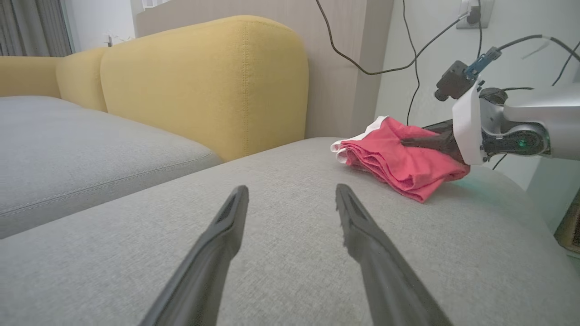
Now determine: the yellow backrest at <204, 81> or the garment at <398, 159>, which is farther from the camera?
yellow backrest
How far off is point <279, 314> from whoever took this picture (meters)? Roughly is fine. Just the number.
0.14
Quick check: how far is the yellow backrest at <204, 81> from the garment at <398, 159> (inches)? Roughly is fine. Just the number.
21
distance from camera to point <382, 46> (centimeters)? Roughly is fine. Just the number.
75
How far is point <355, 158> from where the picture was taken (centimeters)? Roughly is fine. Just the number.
32
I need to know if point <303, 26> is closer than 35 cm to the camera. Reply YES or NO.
NO
